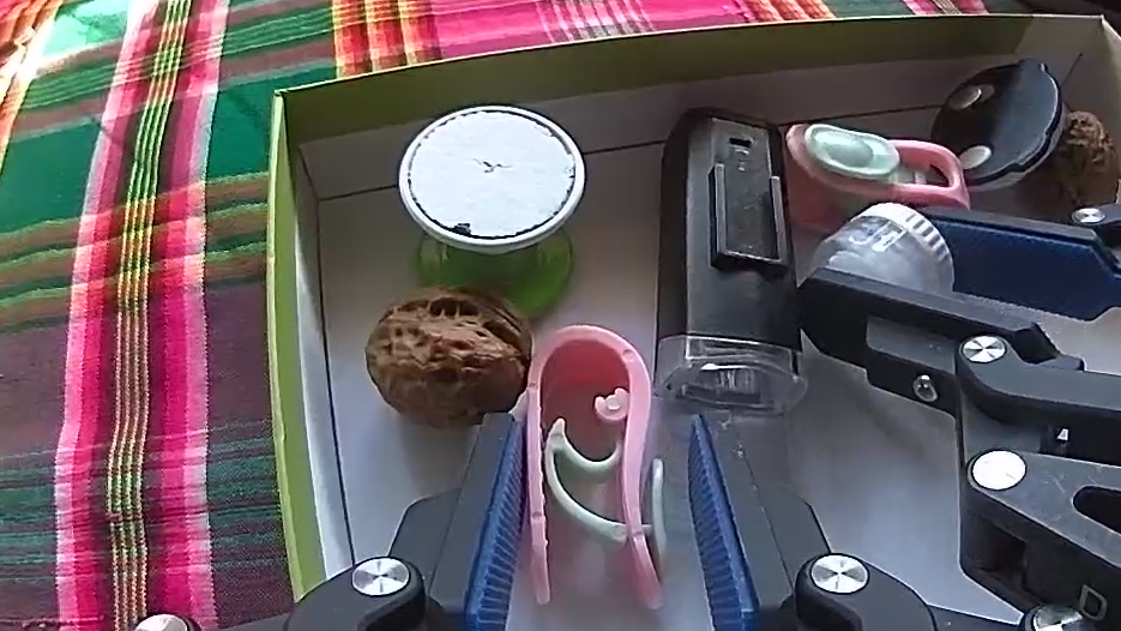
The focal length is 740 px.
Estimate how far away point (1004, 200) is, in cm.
18.5
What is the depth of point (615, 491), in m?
0.120
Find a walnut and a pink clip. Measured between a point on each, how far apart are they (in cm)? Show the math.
Walnut: at (448, 355), depth: about 12.0 cm
Pink clip: at (592, 469), depth: about 12.1 cm
Offset across the image: about 3.1 cm
Depth offset = 12.1 - 12.0 = 0.1 cm
Total distance = sqrt(offset across the image^2 + depth offset^2) = sqrt(3.1^2 + 0.1^2) = 3.1 cm
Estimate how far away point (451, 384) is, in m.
0.121
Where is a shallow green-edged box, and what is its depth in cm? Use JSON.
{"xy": [287, 343], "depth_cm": 11.4}
